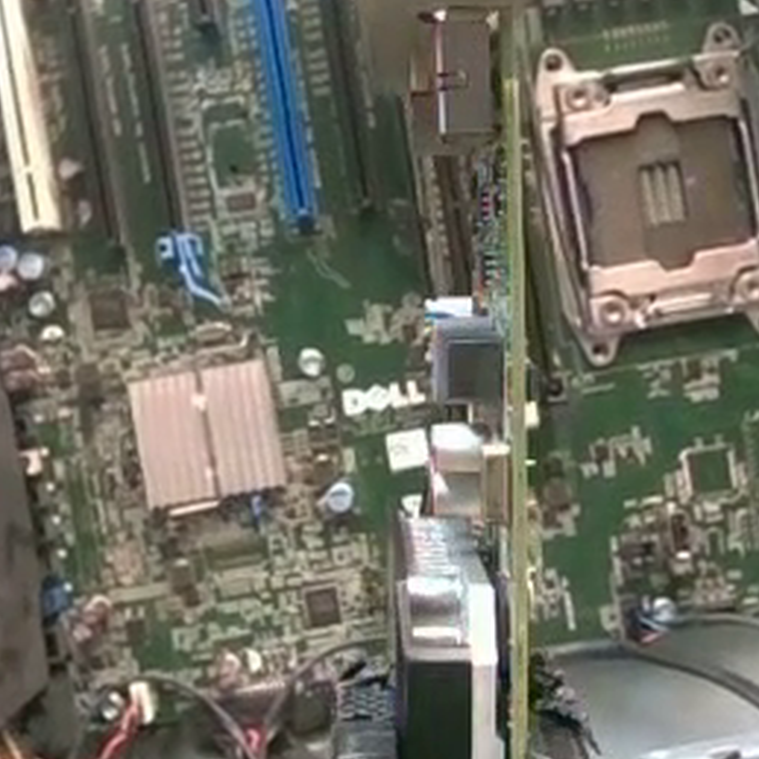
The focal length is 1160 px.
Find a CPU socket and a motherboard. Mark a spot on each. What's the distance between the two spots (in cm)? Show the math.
CPU socket: pixel (666, 209), depth ~ 37.3 cm
Motherboard: pixel (209, 265), depth ~ 37.2 cm
Difference in the image plane ~ 14.9 cm
Depth difference = 37.3 - 37.2 = 0.1 cm
Total distance = sqrt(difference in the image plane**2 + depth difference**2) = sqrt(14.9**2 + 0.1**2) = 14.9 cm
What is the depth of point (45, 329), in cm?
37.1
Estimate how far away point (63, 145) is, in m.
0.369
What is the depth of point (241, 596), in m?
0.375
